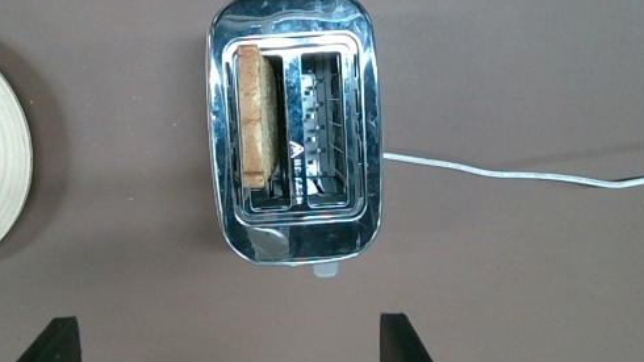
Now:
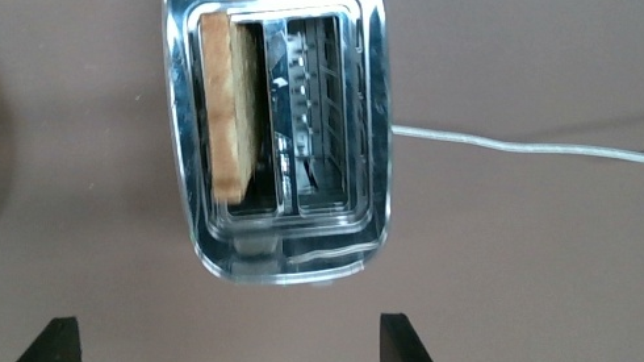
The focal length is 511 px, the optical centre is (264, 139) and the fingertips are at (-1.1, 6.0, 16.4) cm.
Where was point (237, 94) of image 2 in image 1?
[263, 107]
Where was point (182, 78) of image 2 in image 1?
[219, 97]
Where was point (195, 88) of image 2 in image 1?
[229, 105]
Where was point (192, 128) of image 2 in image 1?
[226, 134]
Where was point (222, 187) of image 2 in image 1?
[249, 175]
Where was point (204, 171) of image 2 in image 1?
[233, 171]
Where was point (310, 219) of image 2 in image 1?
[317, 210]
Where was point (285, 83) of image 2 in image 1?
[299, 103]
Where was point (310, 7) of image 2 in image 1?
[319, 45]
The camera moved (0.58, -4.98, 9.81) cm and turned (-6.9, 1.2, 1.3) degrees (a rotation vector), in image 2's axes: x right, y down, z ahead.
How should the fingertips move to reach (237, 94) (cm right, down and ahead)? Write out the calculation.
Match in image 1: (263, 107)
Lens distortion: small
Corrected for the turn = (263, 107) rotated by (6.9, -1.2, -1.3) degrees = (251, 45)
Shift in y = 45 - 94 = -49 px
Pixels from centre = 45 - 139 = -94 px
Depth = (focal length * move down - pixels from centre * move ahead) / shift = (511 * (-4.98) - (-94) * 9.81) / (-49) = (-2544.78 - (-922.14)) / (-49) = -1622.64 / (-49) = 33.1 cm
Right of the camera = (x - centre x) * depth / focal length = (237 - 264) * 33.1 / 511 = -1.7 cm
Down from the camera = (y - centre y) * depth / focal length = (94 - 139) * 33.1 / 511 = -2.9 cm
Offset = (right, down, depth) - fingertips = (-1.7, -2.9, 33.1) - (-1.1, 6.0, 16.4) = (-0.6, -8.9, 16.7) cm
Would closing now pinch that exact spot? no
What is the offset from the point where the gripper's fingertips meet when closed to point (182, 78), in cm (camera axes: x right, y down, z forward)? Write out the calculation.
Match in image 1: (219, 97)
Lens distortion: small
Corrected for the turn = (219, 97) rotated by (6.9, -1.2, -1.3) degrees = (206, 35)
Shift in y = 35 - 78 = -43 px
Pixels from centre = 35 - 139 = -104 px
Depth = (focal length * move down - pixels from centre * move ahead) / shift = (511 * (-4.98) - (-104) * 9.81) / (-43) = (-2544.78 - (-1020.24)) / (-43) = -1524.54 / (-43) = 35.5 cm
Right of the camera = (x - centre x) * depth / focal length = (182 - 264) * 35.5 / 511 = -5.7 cm
Down from the camera = (y - centre y) * depth / focal length = (78 - 139) * 35.5 / 511 = -4.2 cm
Offset = (right, down, depth) - fingertips = (-5.7, -4.2, 35.5) - (-1.1, 6.0, 16.4) = (-4.6, -10.2, 19.1) cm
Would closing now pinch that exact spot? no
